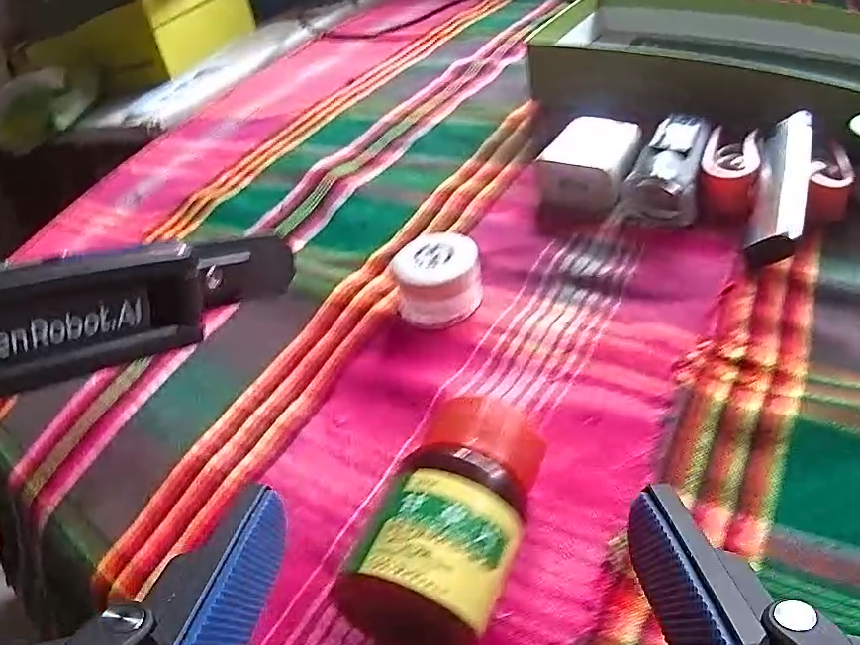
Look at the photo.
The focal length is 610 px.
What would the coordinates of the white jar be in the camera's reference frame (x right, y down, z forward), in cm?
(-0.4, -1.9, 18.6)
pos of the red-capped bottle relative to cam, x right, y down, z forward, in cm
(-0.1, 3.5, 11.0)
